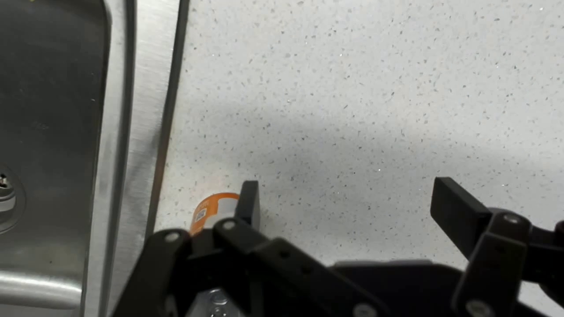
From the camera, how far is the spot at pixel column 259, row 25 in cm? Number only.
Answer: 24.0
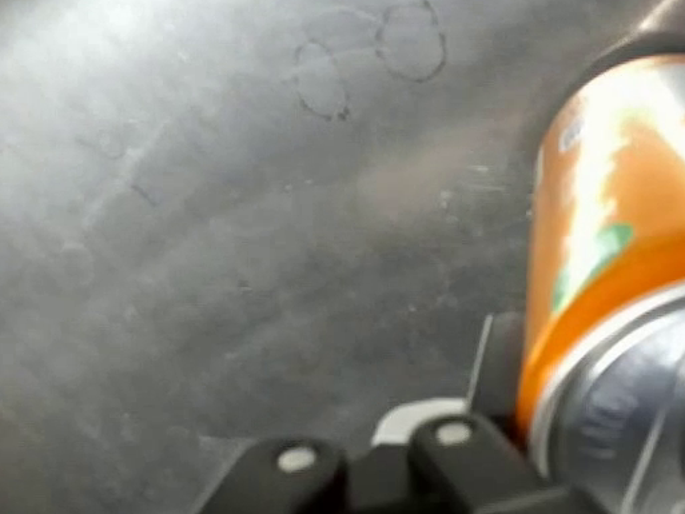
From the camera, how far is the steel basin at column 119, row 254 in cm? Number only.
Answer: 23.8
